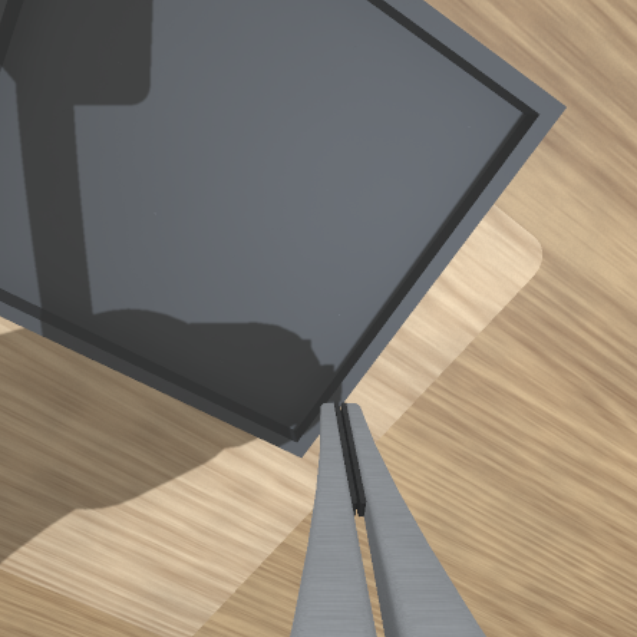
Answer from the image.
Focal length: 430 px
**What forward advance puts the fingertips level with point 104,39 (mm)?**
60 millimeters

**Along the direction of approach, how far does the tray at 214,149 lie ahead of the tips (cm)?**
6 centimeters

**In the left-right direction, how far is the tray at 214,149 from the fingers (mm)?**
left 47 millimeters

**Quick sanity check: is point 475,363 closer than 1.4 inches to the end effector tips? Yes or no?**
no

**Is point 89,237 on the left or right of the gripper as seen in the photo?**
left

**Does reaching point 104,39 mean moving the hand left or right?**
left

